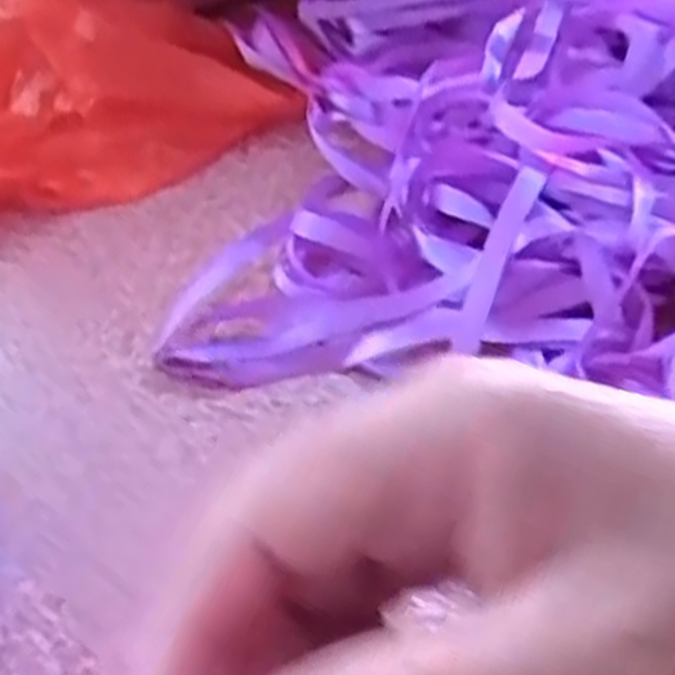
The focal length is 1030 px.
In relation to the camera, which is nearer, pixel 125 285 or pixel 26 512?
pixel 26 512

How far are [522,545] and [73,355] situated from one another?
29.2cm

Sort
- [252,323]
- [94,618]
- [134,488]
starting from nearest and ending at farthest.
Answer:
[94,618] < [134,488] < [252,323]

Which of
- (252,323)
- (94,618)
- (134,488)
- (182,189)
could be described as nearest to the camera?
(94,618)

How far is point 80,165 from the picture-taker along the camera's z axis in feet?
1.603

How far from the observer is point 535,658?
0.140 meters

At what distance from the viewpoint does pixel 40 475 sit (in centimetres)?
36.5

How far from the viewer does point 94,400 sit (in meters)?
0.392

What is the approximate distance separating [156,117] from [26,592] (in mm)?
239

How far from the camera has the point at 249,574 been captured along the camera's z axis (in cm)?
14.7

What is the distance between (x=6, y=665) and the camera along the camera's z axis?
315mm

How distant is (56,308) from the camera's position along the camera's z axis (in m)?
0.428

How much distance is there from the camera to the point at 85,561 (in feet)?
1.115

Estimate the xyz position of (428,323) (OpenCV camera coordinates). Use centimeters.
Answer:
(3.4, -0.5, 38.9)

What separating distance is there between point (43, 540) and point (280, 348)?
120 millimetres

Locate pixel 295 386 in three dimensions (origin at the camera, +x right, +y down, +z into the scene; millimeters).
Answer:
(-16, 19, 394)

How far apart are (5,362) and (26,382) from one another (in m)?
0.016

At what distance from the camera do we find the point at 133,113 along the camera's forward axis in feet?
1.571

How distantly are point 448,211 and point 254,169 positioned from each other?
116 mm

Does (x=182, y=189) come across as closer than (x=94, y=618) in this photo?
No

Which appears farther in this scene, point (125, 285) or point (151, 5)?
point (151, 5)

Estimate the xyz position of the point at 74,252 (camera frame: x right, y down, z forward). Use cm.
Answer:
(-11.7, -3.8, 45.2)

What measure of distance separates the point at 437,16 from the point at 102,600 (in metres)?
0.345
